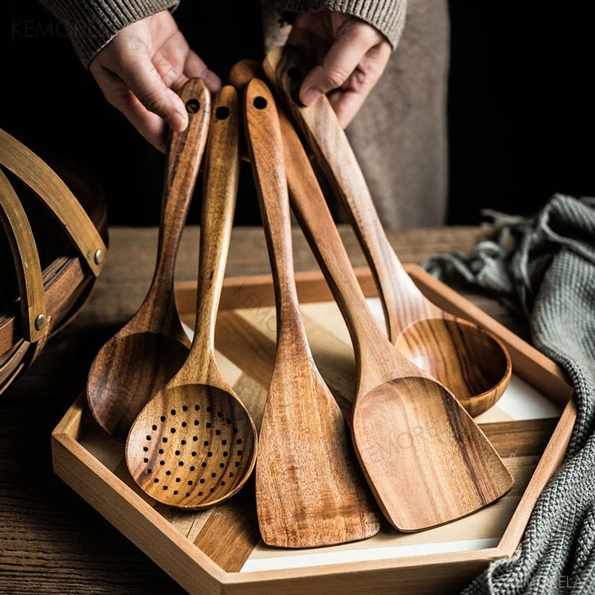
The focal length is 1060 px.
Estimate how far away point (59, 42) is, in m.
1.032
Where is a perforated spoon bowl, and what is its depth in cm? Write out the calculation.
Pixel: (200, 399)
Edge pixels: (185, 506), (230, 86)
Span in the image = √((230 - 185)² + (506 - 86)²) = 422 px
True span ≈ 30.0 cm
Distance from the camera = focal length · true span / span in the image = 1060 · 30.0 / 422 = 75.4 cm
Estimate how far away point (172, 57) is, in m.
0.901
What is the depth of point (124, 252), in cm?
103.4
